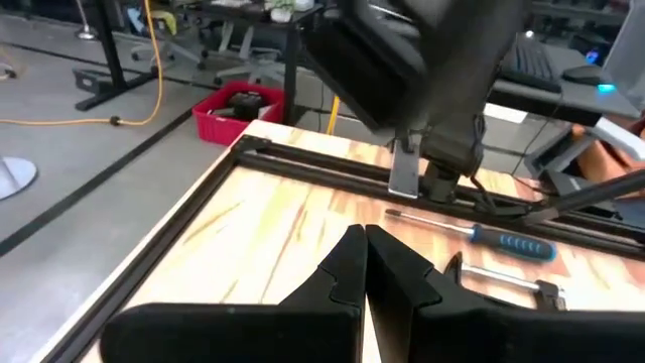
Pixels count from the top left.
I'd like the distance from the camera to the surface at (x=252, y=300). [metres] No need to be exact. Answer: 0.4
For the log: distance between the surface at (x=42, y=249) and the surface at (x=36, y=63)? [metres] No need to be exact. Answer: 2.3
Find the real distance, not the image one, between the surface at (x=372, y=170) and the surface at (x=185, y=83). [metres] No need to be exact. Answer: 2.7
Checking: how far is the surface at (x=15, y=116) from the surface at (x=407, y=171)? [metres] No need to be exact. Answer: 2.6
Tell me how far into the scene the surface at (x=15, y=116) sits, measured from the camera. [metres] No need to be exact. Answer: 2.1
